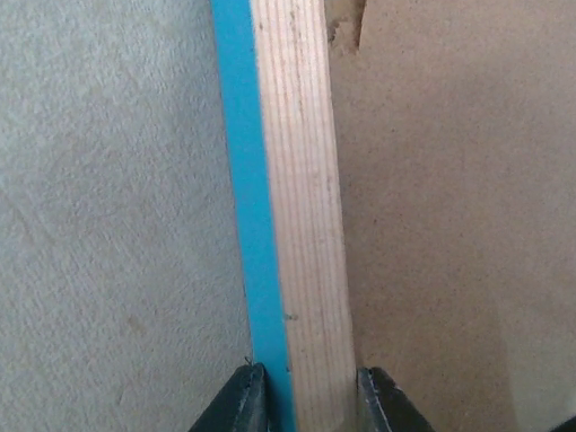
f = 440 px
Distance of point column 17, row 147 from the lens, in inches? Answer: 3 inches
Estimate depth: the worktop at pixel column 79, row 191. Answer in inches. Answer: 3 inches
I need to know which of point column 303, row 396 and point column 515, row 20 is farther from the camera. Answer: Point column 515, row 20
